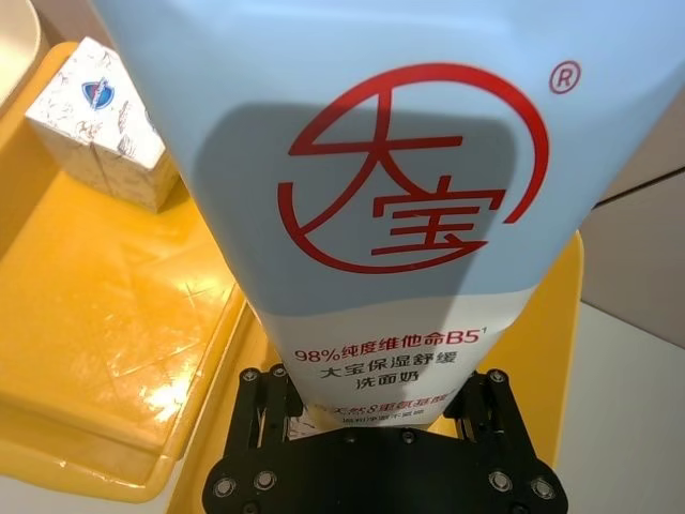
Say the depth of the tube located at column 397, row 183.
(A) 5.8 cm (B) 0.7 cm (C) 2.9 cm (D) 1.5 cm
Answer: A
From the camera, how far is point column 546, row 486?
(A) 10.8 cm (B) 20.9 cm
Answer: A
In three-dimensional space, how far apart are the tube located at column 397, row 183 and point column 65, row 431?
(A) 30.7 cm (B) 15.9 cm (C) 8.2 cm (D) 4.2 cm
Answer: A
Give me the depth of point column 485, row 382.
(A) 24.8 cm (B) 14.5 cm
Answer: B
